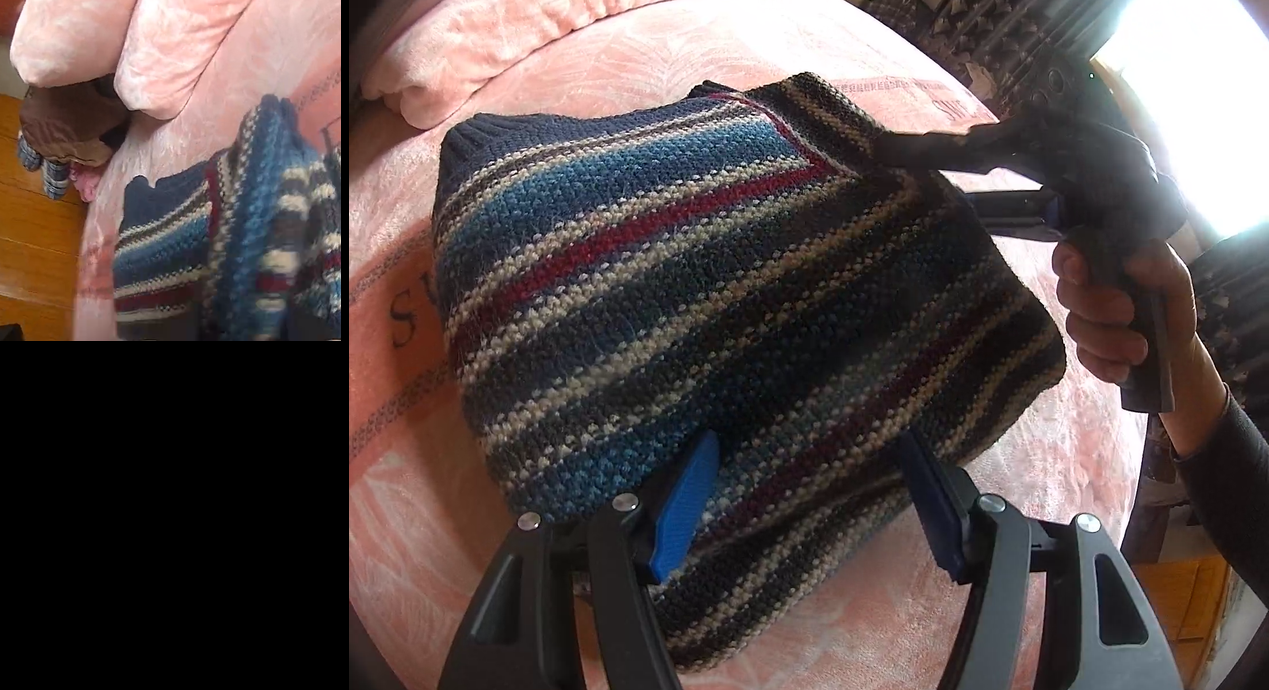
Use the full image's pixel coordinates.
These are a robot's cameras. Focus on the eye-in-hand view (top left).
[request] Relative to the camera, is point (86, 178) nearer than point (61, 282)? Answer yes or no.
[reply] Yes.
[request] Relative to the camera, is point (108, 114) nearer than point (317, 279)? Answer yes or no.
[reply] No.
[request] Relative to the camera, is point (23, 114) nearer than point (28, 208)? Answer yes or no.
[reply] Yes.
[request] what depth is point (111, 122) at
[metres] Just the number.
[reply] 0.851
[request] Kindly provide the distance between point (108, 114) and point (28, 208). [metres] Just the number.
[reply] 1.603
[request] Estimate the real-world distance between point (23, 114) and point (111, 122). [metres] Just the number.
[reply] 0.335
